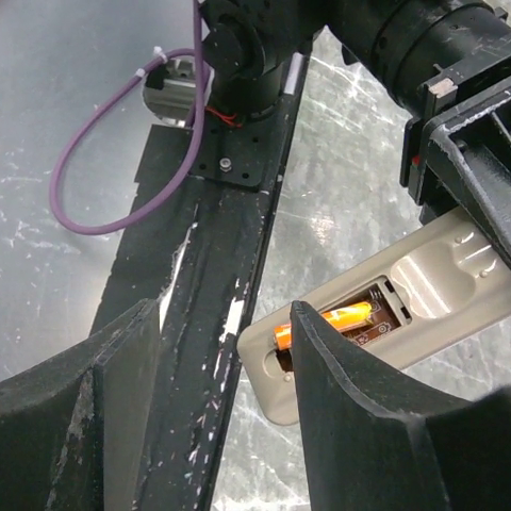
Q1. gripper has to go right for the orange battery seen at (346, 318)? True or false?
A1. true

